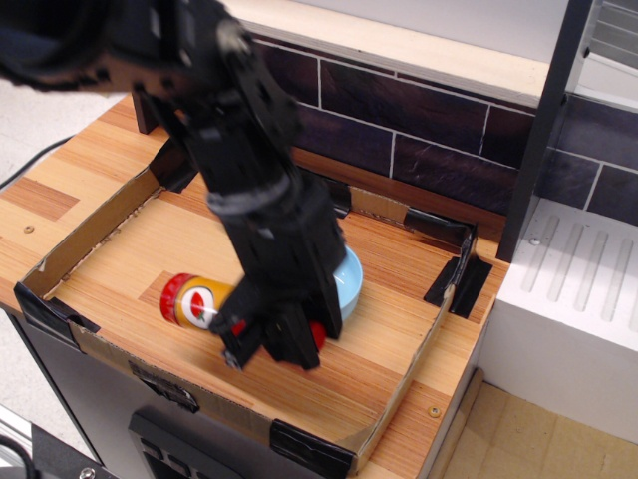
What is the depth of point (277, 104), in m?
0.26
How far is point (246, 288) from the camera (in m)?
0.29
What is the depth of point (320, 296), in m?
0.32
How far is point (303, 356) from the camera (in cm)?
31.3
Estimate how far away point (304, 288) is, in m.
0.28
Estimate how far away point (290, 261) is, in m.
0.27
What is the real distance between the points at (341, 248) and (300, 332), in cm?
5.0
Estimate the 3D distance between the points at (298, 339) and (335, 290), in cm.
3.8
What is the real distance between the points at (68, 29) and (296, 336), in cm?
18.6
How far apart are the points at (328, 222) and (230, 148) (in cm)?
5.6
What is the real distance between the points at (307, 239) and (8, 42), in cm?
13.7
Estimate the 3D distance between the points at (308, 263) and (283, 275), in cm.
2.0
